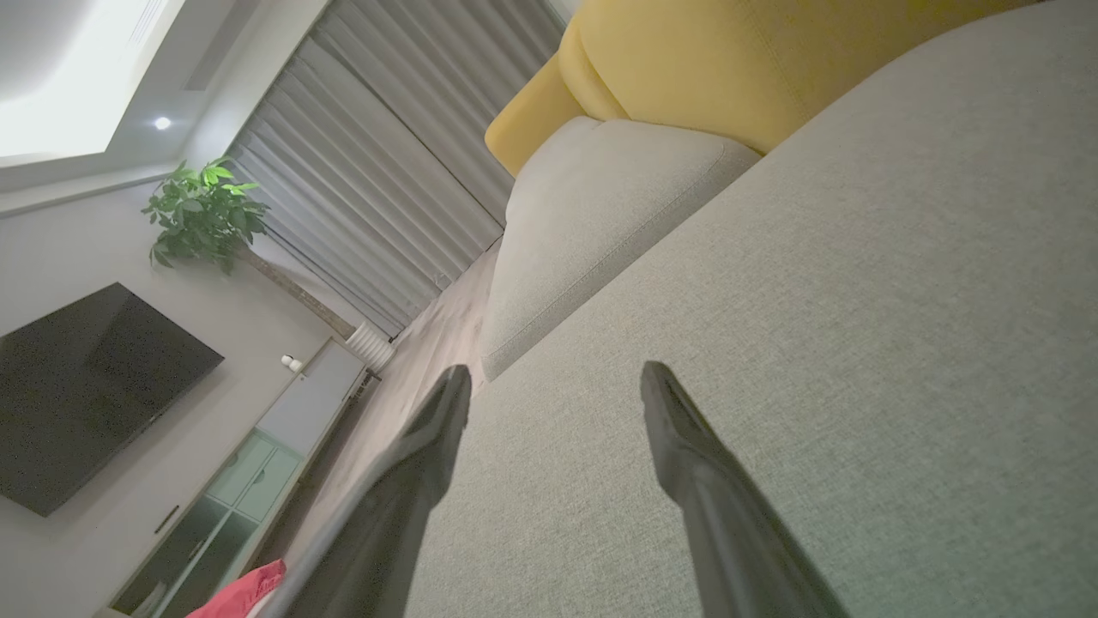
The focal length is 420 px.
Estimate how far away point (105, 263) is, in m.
2.492
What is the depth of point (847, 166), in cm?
29.5
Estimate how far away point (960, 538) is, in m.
0.132
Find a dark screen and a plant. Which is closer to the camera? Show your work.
Dark screen: at (81, 390), depth ≈ 199.4 cm
Plant: at (202, 211), depth ≈ 292.6 cm
Compare the depths: 199.4 < 292.6
Answer: dark screen
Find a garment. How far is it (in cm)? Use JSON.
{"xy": [245, 592], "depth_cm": 45.6}
